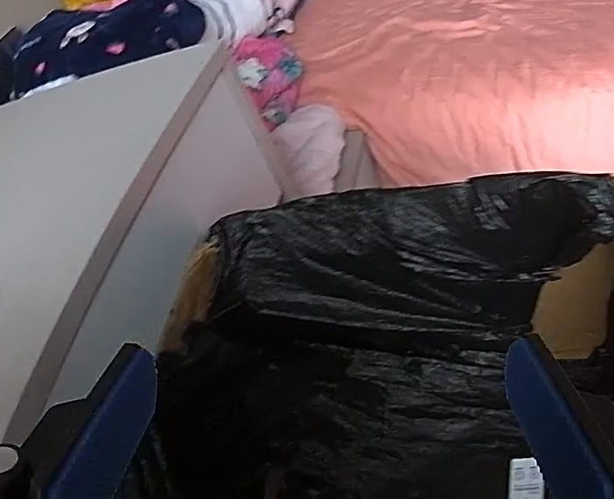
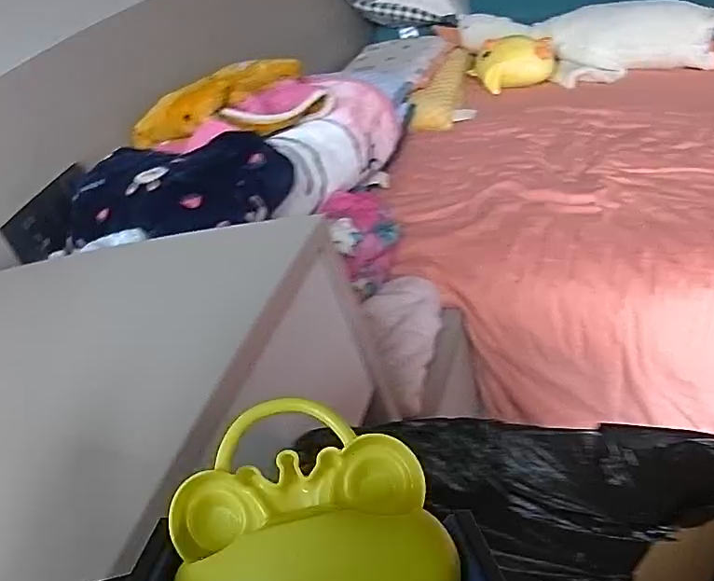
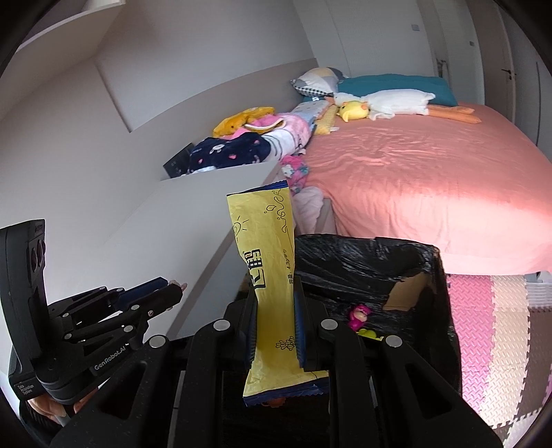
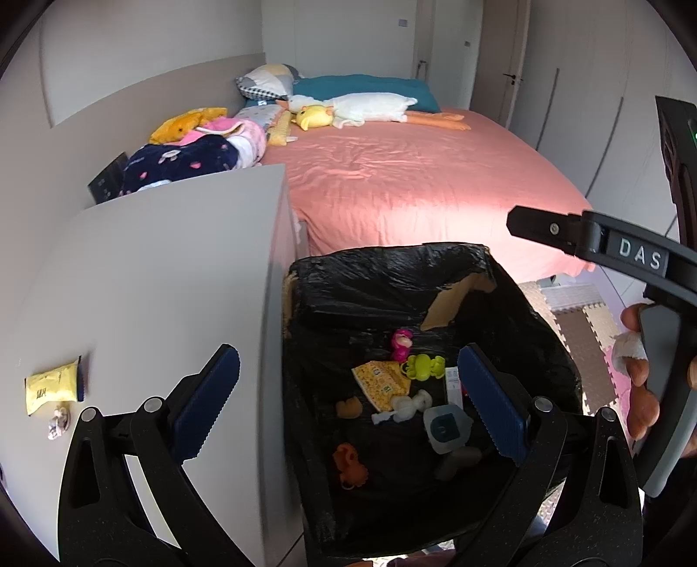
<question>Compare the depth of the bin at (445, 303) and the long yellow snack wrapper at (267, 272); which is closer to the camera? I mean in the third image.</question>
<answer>The long yellow snack wrapper.</answer>
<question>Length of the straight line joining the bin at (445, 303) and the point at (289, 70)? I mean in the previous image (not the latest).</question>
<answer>Roughly 1.939 metres.</answer>
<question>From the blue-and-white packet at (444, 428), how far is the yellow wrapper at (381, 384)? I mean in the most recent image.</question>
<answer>Roughly 0.135 metres.</answer>
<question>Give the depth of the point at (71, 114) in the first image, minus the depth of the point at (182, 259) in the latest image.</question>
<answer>0.205 metres.</answer>
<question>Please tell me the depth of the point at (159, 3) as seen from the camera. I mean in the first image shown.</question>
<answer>Roughly 0.641 metres.</answer>
